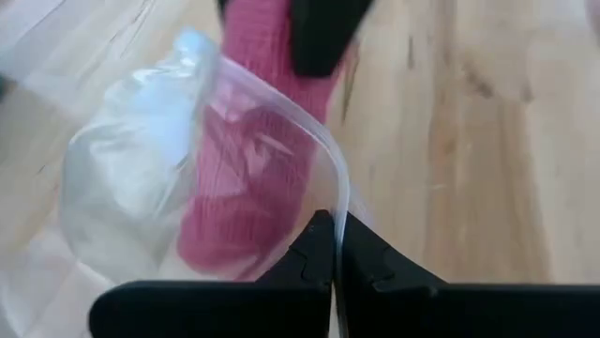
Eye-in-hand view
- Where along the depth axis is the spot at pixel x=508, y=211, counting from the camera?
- 5.7in
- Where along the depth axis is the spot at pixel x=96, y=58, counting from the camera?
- 9.3in
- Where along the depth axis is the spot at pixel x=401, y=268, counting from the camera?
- 2.5in
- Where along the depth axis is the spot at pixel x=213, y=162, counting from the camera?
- 4.3in
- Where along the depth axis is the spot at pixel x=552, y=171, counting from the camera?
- 6.1in
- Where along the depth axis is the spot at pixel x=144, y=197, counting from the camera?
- 6.4in
